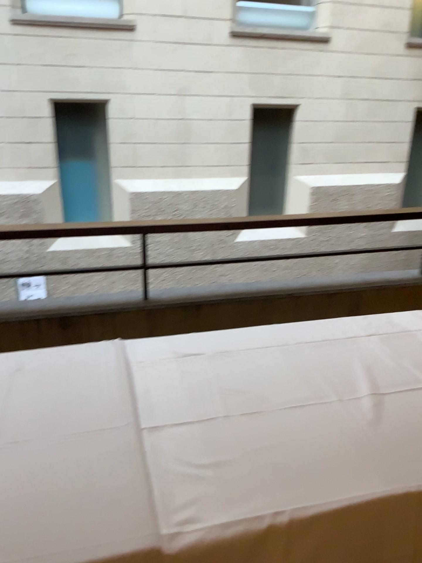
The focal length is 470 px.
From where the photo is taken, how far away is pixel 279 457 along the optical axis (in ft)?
3.65

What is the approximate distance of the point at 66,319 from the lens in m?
2.46

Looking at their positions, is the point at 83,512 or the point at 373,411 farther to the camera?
the point at 373,411

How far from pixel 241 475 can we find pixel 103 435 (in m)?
0.36

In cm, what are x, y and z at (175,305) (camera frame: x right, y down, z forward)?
(-19, 17, 262)

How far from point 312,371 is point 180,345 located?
0.45 m

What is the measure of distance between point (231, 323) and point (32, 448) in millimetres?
1631

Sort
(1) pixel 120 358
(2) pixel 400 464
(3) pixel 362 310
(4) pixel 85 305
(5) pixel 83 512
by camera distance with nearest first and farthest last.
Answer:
(5) pixel 83 512 < (2) pixel 400 464 < (1) pixel 120 358 < (4) pixel 85 305 < (3) pixel 362 310

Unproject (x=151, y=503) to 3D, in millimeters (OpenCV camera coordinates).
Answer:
(-122, 478, 979)

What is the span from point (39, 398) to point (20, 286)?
1248 millimetres

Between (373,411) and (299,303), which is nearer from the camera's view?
(373,411)

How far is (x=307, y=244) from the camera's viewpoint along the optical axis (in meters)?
2.81

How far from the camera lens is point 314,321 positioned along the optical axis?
1794 millimetres

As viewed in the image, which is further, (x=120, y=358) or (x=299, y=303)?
(x=299, y=303)

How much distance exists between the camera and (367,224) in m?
2.83

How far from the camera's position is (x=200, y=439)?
3.83 feet

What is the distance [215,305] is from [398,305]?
1.07m

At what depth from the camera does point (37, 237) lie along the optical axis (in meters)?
2.39

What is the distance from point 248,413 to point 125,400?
0.34m

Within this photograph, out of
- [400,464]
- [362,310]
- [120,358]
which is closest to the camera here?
[400,464]

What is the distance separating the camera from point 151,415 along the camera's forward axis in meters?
1.25

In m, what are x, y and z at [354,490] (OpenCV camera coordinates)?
(0.31, 0.47, 1.02)

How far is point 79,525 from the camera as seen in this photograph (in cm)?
93
